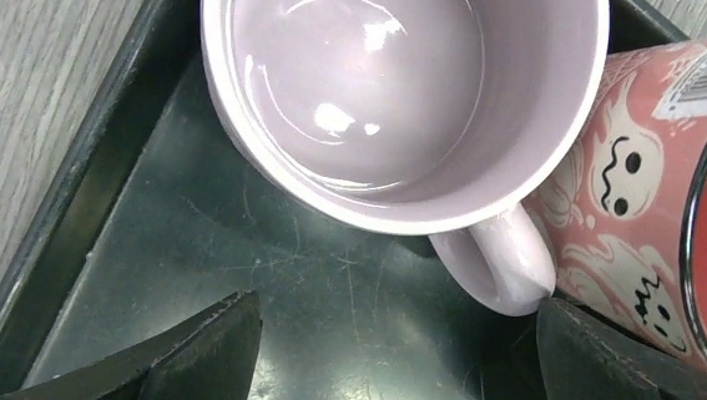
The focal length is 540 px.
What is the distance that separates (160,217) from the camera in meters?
0.20

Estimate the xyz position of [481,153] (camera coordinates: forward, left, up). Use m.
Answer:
(0.153, -0.037, 0.013)

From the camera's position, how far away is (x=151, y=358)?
96mm

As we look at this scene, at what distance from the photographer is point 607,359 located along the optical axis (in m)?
0.09

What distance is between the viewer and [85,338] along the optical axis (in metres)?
0.20

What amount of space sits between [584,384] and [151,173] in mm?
154

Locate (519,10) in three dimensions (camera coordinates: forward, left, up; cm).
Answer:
(15.0, -4.6, 5.3)

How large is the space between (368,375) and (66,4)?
16.9 centimetres

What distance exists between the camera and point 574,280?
150 millimetres

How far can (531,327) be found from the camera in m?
0.20

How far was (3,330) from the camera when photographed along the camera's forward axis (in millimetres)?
171

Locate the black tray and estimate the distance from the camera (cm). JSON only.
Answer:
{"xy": [238, 249], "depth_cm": 20.2}

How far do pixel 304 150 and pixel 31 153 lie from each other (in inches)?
3.64

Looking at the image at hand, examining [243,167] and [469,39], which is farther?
[243,167]

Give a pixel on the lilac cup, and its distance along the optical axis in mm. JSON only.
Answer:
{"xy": [400, 62], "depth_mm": 174}

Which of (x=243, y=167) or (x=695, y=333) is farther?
(x=243, y=167)

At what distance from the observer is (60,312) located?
0.636 ft

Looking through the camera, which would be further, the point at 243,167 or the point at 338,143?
the point at 243,167

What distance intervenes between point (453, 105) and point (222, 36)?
83 mm
